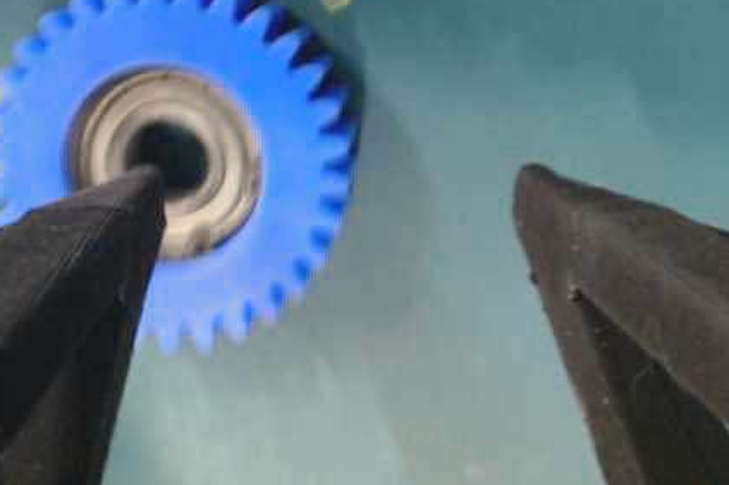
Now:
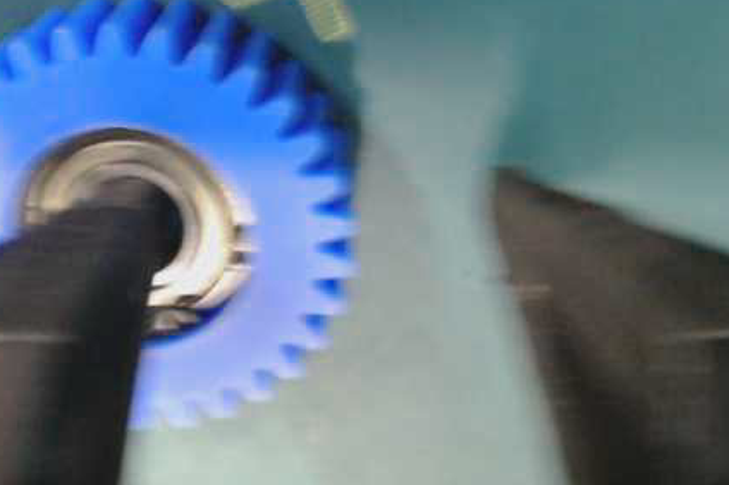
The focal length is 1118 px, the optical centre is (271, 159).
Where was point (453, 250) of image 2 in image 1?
[447, 196]
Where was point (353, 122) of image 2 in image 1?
[357, 81]
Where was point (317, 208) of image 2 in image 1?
[322, 133]
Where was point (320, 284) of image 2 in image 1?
[326, 203]
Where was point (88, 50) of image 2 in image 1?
[133, 0]
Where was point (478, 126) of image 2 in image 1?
[464, 82]
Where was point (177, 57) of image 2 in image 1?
[207, 3]
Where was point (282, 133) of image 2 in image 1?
[292, 66]
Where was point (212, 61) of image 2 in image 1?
[234, 7]
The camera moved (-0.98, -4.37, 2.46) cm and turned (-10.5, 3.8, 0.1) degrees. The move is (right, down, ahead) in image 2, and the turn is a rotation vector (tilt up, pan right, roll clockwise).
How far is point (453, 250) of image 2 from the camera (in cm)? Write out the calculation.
In image 1: (447, 196)
Lens distortion: small
With the camera's turn undone = (447, 196) rotated by (10.5, -3.8, -0.1) degrees = (373, -10)
Parallax in y = -10 - 250 = -260 px
Pixels from centre = -10 - 159 = -169 px
Depth = (focal length * move down - pixels from centre * move ahead) / parallax = (1118 * (-4.37) - (-169) * 2.46) / (-260) = (-4885.66 - (-415.74)) / (-260) = -4469.92 / (-260) = 17.2 cm
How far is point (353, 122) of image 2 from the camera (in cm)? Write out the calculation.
In image 1: (357, 81)
Lens distortion: small
With the camera's turn undone = (357, 81) rotated by (10.5, -3.8, -0.1) degrees = (284, -130)
Parallax in y = -130 - 122 = -252 px
Pixels from centre = -130 - 159 = -289 px
Depth = (focal length * move down - pixels from centre * move ahead) / parallax = (1118 * (-4.37) - (-289) * 2.46) / (-252) = (-4885.66 - (-710.94)) / (-252) = -4174.72 / (-252) = 16.6 cm
